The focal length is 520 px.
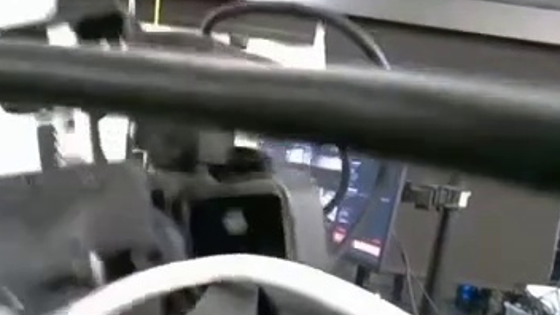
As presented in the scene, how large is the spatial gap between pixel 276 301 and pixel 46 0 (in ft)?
11.932

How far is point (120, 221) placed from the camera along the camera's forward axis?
0.159 meters

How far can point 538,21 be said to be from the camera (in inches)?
128.88

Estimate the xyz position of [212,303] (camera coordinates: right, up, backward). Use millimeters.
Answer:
(-11, -23, -80)

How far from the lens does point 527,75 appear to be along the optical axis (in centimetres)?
329.3

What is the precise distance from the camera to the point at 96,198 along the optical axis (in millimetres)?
159

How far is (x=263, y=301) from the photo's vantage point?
0.085 m

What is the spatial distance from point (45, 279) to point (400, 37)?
334.2cm

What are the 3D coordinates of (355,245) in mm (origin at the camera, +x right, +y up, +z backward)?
(136, -165, -971)

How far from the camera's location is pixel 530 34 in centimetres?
327.4

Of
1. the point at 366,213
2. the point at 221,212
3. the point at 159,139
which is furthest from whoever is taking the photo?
the point at 366,213

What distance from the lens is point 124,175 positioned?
16.4 cm

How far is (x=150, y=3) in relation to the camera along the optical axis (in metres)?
3.262

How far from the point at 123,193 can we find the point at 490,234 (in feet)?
11.186

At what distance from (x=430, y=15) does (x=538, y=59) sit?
0.678 m

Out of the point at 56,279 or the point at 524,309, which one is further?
the point at 524,309

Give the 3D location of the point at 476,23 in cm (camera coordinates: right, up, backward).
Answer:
(113.3, 78.2, -327.0)

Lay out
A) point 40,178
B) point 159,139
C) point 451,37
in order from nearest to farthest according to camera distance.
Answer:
point 40,178
point 159,139
point 451,37

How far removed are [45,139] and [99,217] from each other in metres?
0.049

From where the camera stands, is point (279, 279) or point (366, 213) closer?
point (279, 279)

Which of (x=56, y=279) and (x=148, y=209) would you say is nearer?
(x=56, y=279)

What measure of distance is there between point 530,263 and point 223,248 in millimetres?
3477

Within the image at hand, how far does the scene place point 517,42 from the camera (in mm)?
3291
